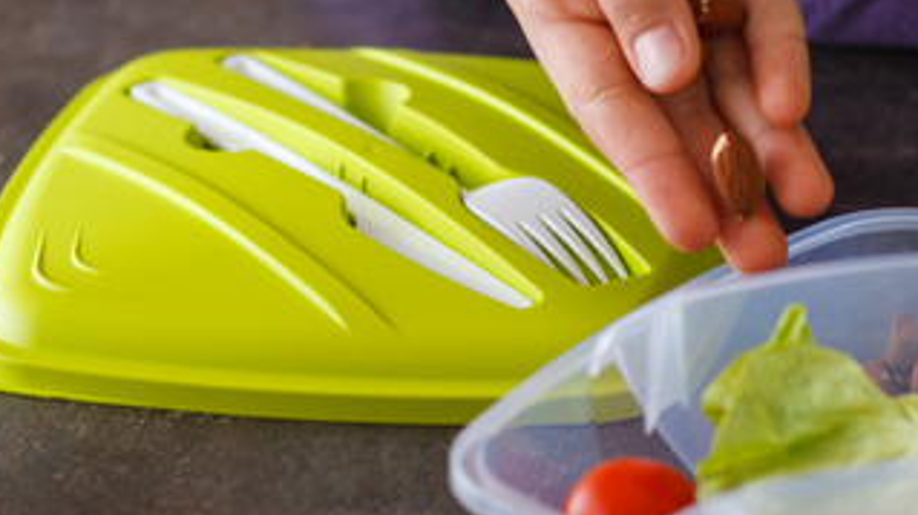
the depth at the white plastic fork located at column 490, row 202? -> ~76.9 cm
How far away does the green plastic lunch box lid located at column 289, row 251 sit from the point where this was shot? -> ~74.8 cm
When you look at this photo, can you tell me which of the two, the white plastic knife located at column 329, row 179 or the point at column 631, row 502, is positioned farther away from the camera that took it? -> the white plastic knife located at column 329, row 179
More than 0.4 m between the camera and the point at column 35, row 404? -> yep
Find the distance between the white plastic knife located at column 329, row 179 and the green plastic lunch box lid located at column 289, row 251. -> ~3.6 cm
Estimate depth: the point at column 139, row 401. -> ~73.0 cm
